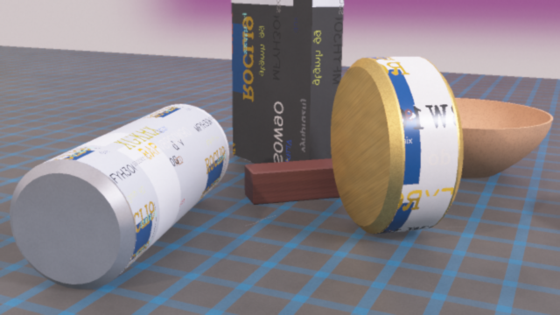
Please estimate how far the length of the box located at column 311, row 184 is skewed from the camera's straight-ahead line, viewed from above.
73°

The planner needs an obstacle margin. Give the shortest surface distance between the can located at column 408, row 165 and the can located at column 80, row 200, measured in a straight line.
5.7 cm

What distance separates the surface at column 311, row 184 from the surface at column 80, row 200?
15.5 cm

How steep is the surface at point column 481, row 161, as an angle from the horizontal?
48°

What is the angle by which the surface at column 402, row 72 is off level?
26°

